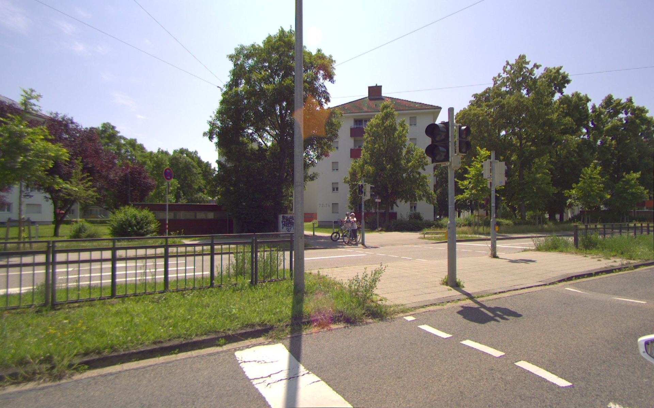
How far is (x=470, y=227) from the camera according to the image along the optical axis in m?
25.0

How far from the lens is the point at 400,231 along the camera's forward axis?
78.2ft

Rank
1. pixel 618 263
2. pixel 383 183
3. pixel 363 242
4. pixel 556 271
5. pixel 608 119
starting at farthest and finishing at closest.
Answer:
pixel 608 119 → pixel 383 183 → pixel 363 242 → pixel 618 263 → pixel 556 271

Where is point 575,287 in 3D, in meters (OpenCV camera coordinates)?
(4.66, 1.49, 6.35)

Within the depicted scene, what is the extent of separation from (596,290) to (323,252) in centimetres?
809

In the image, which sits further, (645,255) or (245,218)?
(245,218)

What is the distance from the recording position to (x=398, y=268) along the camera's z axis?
7633 mm

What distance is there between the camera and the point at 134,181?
96.3ft

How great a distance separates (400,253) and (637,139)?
52342 mm

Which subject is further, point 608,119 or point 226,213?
point 608,119

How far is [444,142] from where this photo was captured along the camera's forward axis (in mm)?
6246

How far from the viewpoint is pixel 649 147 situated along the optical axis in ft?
148

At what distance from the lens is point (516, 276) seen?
708 centimetres

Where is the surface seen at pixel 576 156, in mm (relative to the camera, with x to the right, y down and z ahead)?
(28782, -5657, 39137)

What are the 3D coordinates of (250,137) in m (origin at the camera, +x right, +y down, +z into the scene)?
(-5.41, -4.56, 22.98)

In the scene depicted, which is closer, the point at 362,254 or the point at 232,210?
the point at 362,254

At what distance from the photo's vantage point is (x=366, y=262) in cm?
857

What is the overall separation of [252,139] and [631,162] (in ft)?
163

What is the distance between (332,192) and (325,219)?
3527mm

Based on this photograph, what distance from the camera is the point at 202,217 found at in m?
24.0

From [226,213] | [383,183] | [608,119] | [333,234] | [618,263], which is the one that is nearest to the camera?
[618,263]

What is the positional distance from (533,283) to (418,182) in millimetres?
25036

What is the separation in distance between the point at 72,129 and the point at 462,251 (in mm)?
32469
